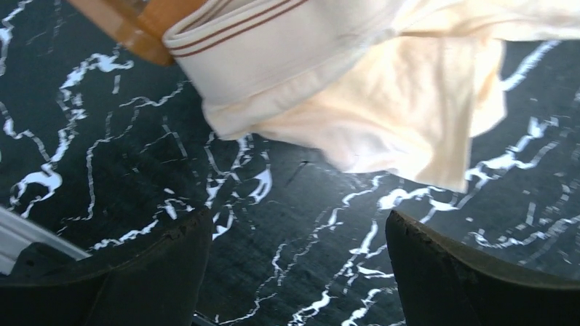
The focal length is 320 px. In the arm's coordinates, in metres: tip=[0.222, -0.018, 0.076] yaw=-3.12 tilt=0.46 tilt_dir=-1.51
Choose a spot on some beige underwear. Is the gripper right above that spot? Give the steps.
Beige underwear: at (359, 79)
Spot straight below the gripper: (301, 166)
Offset right in the picture: about 0.031 m
Offset up in the picture: about 0.056 m
Picture right, in the arm's axes = (cos(yaw), sin(yaw)) = (cos(-3.12), sin(-3.12)) = (-1.000, -0.022)
Picture up, in the arm's axes = (-sin(yaw), cos(yaw)) = (0.022, -1.000)
Move = offset right * picture right + offset up * picture up = 0.031 * (-1.000, -0.022) + 0.056 * (0.022, -1.000) = (-0.030, -0.057) m
Goal = tip + move = (0.222, -0.018) + (-0.030, -0.057) = (0.192, -0.075) m
Length of the move = sqrt((-0.030)^2 + (-0.057)^2) = 0.064 m
Lined up (within 0.02 m)? 0.064 >= 0.02, so no
